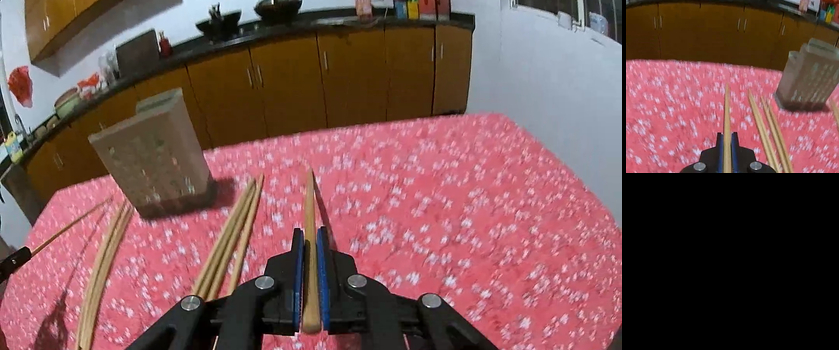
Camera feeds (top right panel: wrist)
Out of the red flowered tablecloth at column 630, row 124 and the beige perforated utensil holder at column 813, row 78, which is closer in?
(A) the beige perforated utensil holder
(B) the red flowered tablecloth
B
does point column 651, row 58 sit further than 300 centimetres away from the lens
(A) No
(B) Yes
A
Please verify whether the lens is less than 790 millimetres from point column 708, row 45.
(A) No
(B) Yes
A
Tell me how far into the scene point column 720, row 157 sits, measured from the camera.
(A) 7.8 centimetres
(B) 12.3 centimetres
A
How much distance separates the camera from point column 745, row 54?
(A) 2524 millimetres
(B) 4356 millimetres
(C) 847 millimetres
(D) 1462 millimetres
D
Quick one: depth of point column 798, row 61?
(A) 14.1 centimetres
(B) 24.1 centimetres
B
